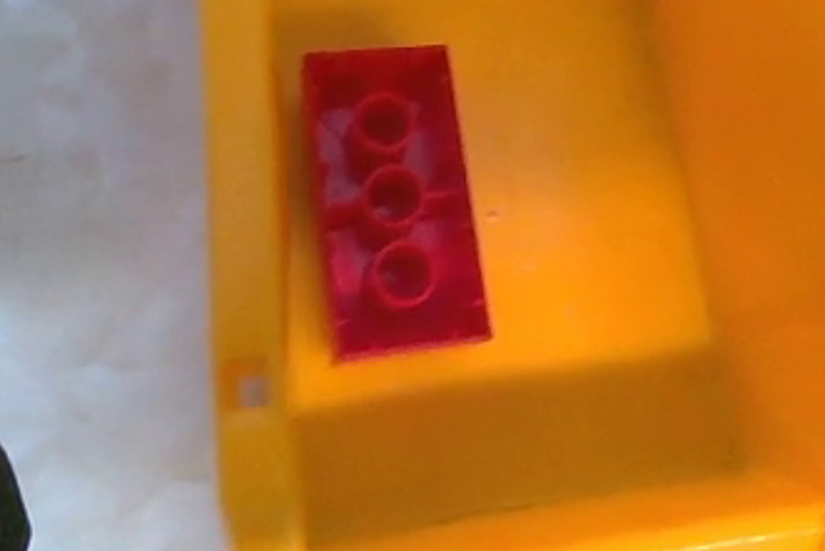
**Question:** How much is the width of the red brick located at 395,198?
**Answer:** Approximately 31 mm.

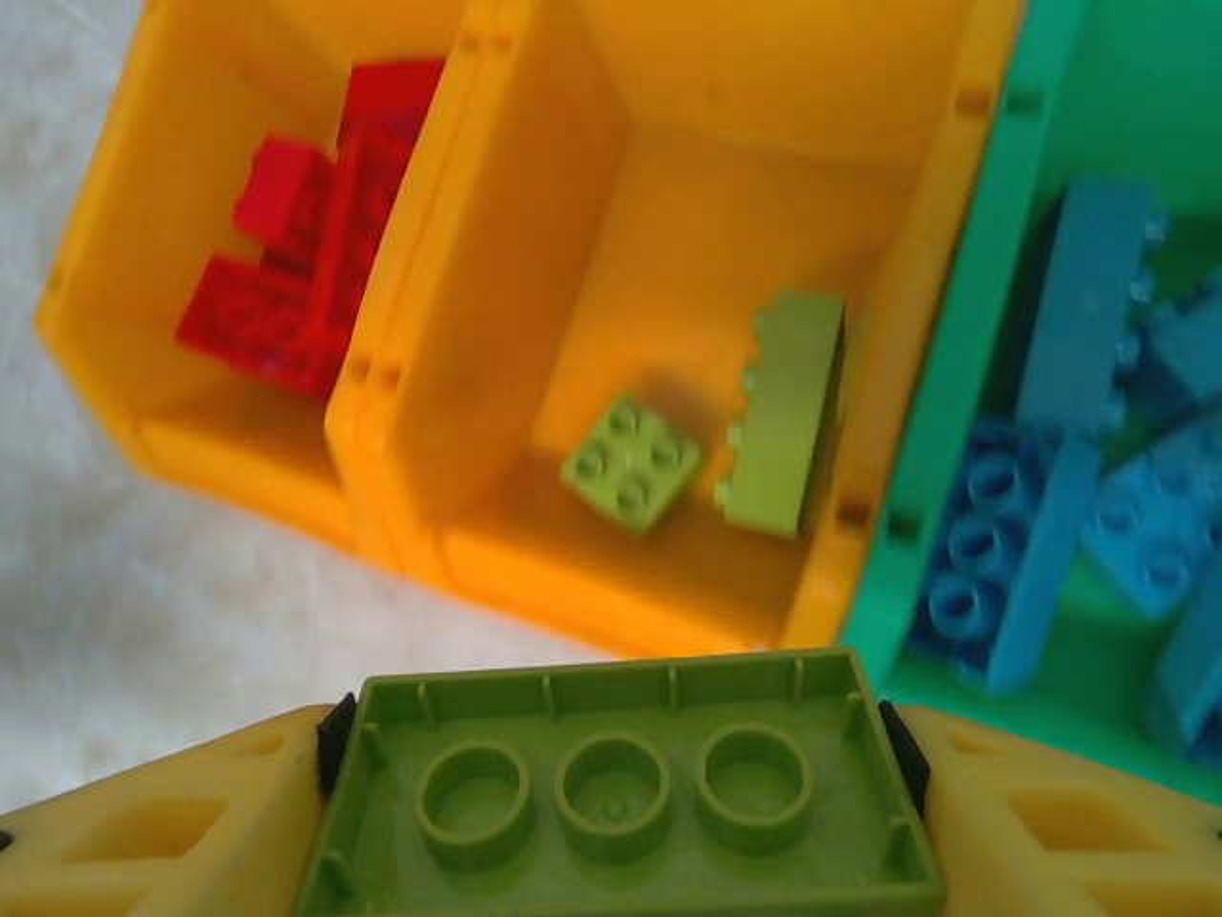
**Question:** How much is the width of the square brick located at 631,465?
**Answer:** Approximately 32 mm.

